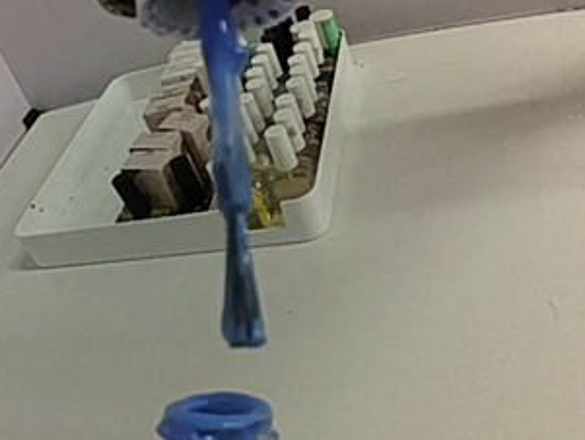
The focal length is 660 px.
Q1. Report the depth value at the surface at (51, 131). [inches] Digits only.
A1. 29.3

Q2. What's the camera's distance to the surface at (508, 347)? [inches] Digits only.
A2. 13.9

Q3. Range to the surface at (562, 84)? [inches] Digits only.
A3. 20.6

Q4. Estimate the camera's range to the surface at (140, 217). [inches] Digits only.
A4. 19.1

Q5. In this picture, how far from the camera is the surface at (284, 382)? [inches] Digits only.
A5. 14.9

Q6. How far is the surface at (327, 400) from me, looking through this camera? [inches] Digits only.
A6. 14.2

